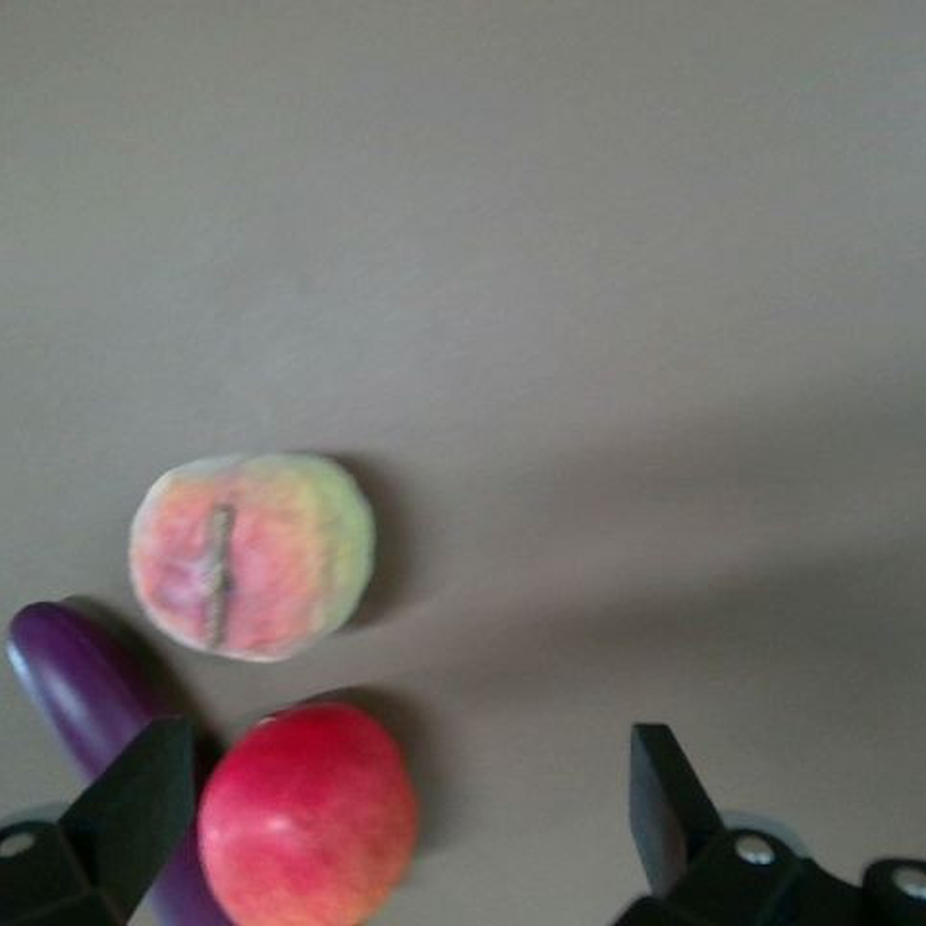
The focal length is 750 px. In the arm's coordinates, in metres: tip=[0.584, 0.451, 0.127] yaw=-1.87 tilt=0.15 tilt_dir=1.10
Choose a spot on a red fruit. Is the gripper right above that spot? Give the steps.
Red fruit: pixel (309, 811)
Going straight down, the gripper lands at: (486, 584)
Offset right in the image ≈ -0.053 m
Offset up in the image ≈ -0.062 m
Image right, in the arm's axes = (cos(yaw), sin(yaw)) = (cos(-1.87), sin(-1.87)) = (-0.295, -0.956)
Image up, in the arm's axes = (-sin(yaw), cos(yaw)) = (0.956, -0.295)
Move = offset right × image right + offset up × image up = -0.053 × (-0.295, -0.956) + (-0.062) × (0.956, -0.295) = (-0.044, 0.069) m
New position = tip + move = (0.584, 0.451) + (-0.044, 0.069) = (0.540, 0.520) m
Distance to move = √((-0.044)² + 0.069²) = 0.082 m
Lined up (within 0.02 m)? 0.082 ≥ 0.02, so no
